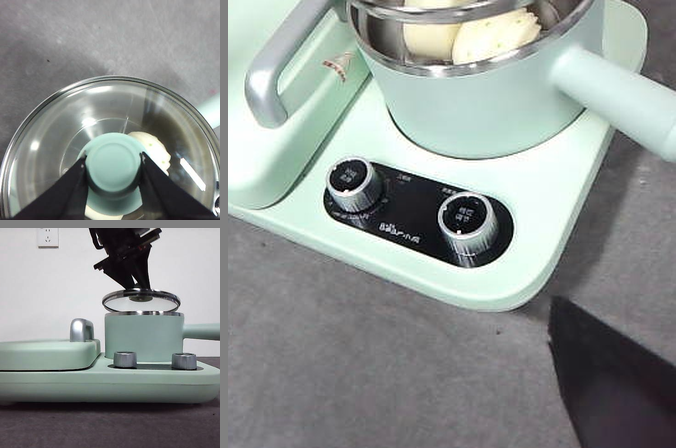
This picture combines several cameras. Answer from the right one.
> Give me the fingertip distance to the steel handle at (275, 67).
Around 29.1 centimetres
> How far must the arm move sideways so the gripper is aligned with the small steamer at (492, 86)?
Right by 5.9 centimetres
> How far should I advance the hand so its fingertips are level with the small steamer at (492, 86)?
Around 21.6 centimetres
